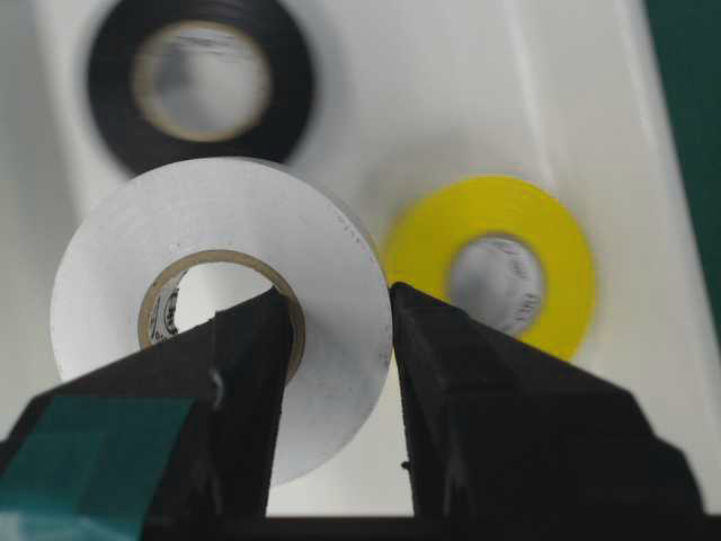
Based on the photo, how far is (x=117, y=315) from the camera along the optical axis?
0.152 m

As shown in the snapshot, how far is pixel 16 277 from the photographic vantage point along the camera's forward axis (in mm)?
214

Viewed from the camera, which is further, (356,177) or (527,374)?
(356,177)

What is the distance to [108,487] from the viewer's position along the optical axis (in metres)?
0.077

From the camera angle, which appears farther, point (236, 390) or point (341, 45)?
point (341, 45)

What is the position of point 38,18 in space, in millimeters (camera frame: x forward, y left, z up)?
(225, 97, 81)

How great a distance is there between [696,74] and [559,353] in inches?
5.12

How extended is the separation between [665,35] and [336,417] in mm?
217

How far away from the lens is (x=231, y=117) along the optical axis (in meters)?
0.238

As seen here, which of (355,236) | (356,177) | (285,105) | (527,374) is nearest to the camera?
(527,374)

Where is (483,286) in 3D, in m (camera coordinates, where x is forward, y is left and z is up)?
(0.254, -0.045, -0.002)

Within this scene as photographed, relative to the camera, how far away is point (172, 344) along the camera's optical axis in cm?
10.9

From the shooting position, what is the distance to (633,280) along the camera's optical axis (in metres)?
0.249

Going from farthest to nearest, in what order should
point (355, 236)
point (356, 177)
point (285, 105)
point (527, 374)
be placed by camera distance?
point (356, 177) > point (285, 105) > point (355, 236) > point (527, 374)

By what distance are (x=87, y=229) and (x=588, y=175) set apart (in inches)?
6.83

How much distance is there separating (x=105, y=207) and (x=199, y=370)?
0.208ft

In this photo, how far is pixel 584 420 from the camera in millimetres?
83

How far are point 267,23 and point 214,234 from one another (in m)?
0.101

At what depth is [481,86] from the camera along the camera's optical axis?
26.2 cm

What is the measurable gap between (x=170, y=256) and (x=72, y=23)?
11.9cm

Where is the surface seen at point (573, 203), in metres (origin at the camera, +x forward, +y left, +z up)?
(0.260, -0.078, 0.028)

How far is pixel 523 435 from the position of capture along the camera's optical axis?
81mm

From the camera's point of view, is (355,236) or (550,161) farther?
(550,161)
